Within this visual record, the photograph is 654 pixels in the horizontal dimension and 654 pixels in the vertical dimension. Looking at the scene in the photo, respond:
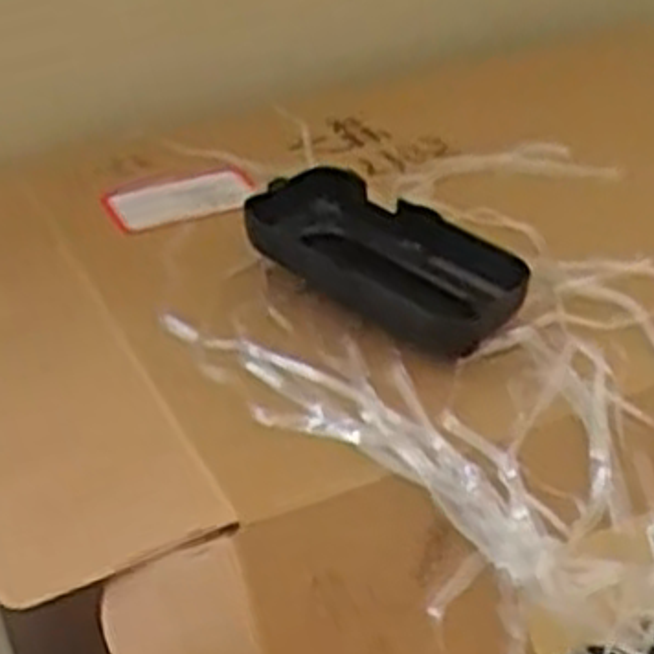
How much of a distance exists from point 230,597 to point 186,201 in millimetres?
209

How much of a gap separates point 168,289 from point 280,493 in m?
0.125

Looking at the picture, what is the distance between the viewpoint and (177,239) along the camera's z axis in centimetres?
54.0

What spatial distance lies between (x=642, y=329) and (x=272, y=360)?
14.2 cm

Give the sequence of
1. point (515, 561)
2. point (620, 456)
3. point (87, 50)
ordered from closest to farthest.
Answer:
point (515, 561)
point (620, 456)
point (87, 50)

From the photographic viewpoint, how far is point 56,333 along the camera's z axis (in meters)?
0.502

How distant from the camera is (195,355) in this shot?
459 mm

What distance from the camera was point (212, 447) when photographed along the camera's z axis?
16.83 inches

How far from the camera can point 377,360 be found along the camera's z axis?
1.496ft

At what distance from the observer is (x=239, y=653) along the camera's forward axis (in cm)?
43.0

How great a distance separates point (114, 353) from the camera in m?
0.477

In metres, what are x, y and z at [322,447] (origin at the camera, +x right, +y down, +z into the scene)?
(-0.001, 0.039, 0.413)

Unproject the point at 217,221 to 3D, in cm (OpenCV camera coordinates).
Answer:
(-4.6, -4.4, 55.7)

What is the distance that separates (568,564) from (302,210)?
0.594ft

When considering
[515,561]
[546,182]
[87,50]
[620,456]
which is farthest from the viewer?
[87,50]

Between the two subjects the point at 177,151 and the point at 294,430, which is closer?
the point at 294,430

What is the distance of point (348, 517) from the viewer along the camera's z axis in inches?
16.37

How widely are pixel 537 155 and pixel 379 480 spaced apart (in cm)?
21.7

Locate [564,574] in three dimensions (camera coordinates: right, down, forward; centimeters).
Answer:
(7.8, 8.1, 41.4)

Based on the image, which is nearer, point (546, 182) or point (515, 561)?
point (515, 561)

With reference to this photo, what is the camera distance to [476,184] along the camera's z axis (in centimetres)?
58.0

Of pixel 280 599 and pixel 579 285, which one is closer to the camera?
pixel 280 599

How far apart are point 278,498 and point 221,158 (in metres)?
0.217
